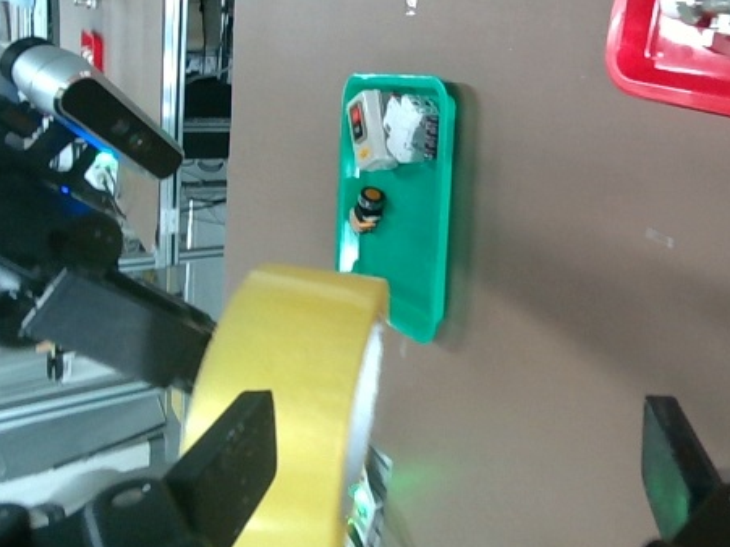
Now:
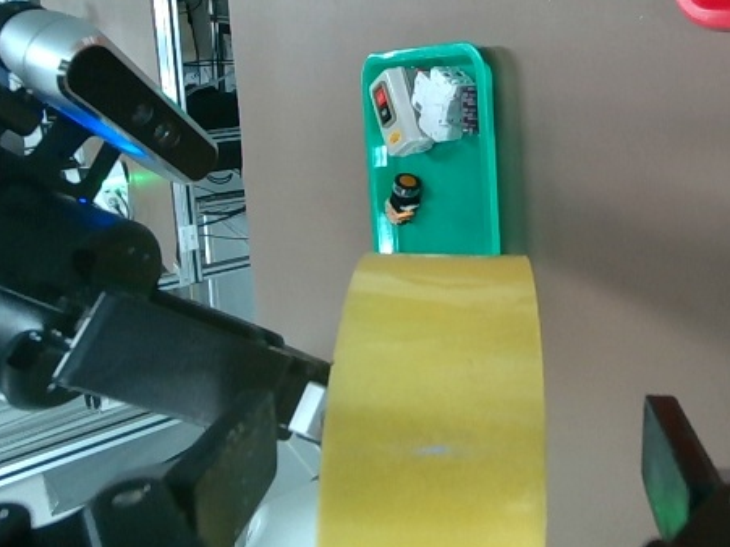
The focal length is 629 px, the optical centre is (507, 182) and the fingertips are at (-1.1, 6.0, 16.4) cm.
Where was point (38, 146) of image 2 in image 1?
[34, 144]
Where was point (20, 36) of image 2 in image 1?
[30, 66]
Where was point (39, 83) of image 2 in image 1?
[40, 101]
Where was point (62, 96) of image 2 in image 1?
[56, 112]
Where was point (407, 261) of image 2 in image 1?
[293, 267]
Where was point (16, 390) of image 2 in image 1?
out of view
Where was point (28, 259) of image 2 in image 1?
[14, 234]
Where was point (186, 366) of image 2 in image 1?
[122, 331]
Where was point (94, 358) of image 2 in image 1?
[53, 316]
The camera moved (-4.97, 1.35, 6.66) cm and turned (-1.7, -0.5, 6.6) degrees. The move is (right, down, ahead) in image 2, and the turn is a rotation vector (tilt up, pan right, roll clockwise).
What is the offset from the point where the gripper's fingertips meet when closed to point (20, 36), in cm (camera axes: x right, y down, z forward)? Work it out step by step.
Same point in image 1: (30, 66)
Lens distortion: small
With the camera's turn undone = (30, 66) rotated by (1.7, 0.5, -6.6) degrees = (25, 103)
Shift in y = 103 - 36 = 67 px
Pixels from centre = 103 - 182 = -79 px
Depth = (focal length * move down - pixels from centre * move ahead) / shift = (629 * 1.35 - (-79) * 6.66) / 67 = (849.15 - (-526.14)) / 67 = 1375.29 / 67 = 20.5 cm
Right of the camera: about -16.1 cm
Down from the camera: about -4.8 cm
From the fingertips = (right, down, depth) - fingertips = (-16.1, -4.8, 20.5) - (-1.1, 6.0, 16.4) = (-15.0, -10.8, 4.1) cm
Between the fingers? no
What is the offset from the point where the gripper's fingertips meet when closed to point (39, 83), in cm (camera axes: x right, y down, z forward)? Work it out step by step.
Same point in image 1: (40, 101)
Lens distortion: small
With the camera's turn undone = (40, 101) rotated by (1.7, 0.5, -6.6) degrees = (40, 136)
Shift in y = 136 - 83 = 53 px
Pixels from centre = 136 - 182 = -46 px
Depth = (focal length * move down - pixels from centre * move ahead) / shift = (629 * 1.35 - (-46) * 6.66) / 53 = (849.15 - (-306.36)) / 53 = 1155.51 / 53 = 21.8 cm
Right of the camera: about -16.4 cm
Down from the camera: about -3.5 cm
From the fingertips = (right, down, depth) - fingertips = (-16.4, -3.5, 21.8) - (-1.1, 6.0, 16.4) = (-15.3, -9.5, 5.4) cm
Between the fingers? no
